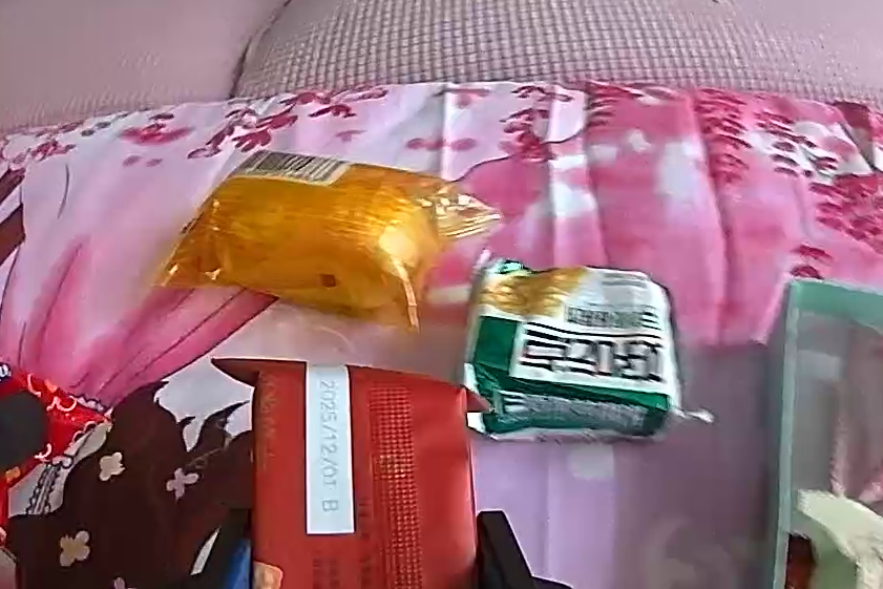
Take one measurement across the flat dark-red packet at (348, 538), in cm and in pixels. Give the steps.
Real size ~ 3.8 cm
Edge pixels: (252, 544), (475, 532)
Size in the image = sqrt((475 - 252)**2 + (544 - 532)**2) = 223 px
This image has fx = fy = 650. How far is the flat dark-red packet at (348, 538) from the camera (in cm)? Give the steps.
Depth = focal length * real size / size in the image = 650 * 3.8 / 223 = 11.1 cm
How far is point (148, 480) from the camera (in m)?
0.203
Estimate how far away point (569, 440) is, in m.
0.184
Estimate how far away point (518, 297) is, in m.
0.192
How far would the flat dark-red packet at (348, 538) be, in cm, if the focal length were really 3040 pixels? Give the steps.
Depth = focal length * real size / size in the image = 3040 * 3.8 / 223 = 51.8 cm
